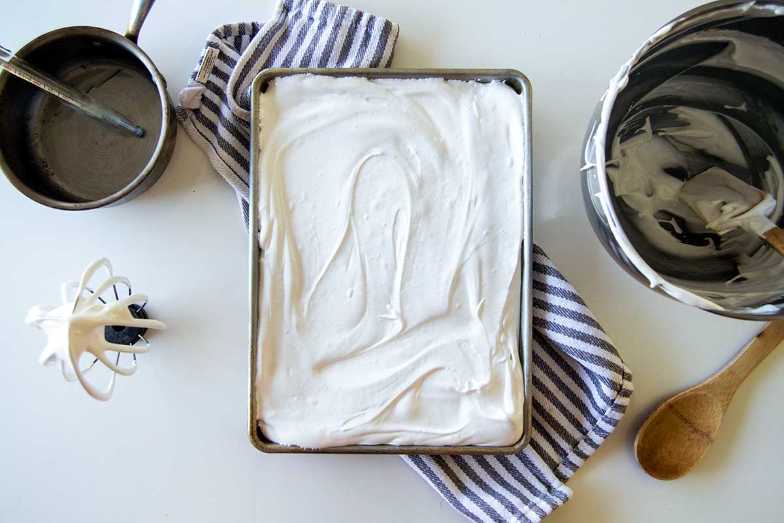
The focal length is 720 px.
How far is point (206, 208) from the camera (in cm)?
69.2
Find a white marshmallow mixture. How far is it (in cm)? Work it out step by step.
Location: (388, 263)
Endpoints: (388, 82), (391, 442)
Apparent size = sqrt((391 - 388)^2 + (442 - 82)^2) = 360 px
Physical size ≈ 31.0 cm
Distance from the camera = focal length * physical size / apparent size = 720 * 31.0 / 360 = 62.0 cm
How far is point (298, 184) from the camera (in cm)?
62.0
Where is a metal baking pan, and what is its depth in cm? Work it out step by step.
Location: (526, 256)
Endpoints: (383, 451), (414, 71)
Apparent size = sqrt((414 - 383)^2 + (451 - 71)^2) = 381 px
Physical size ≈ 32.7 cm
Distance from the camera = focal length * physical size / apparent size = 720 * 32.7 / 381 = 61.8 cm
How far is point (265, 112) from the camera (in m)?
0.62
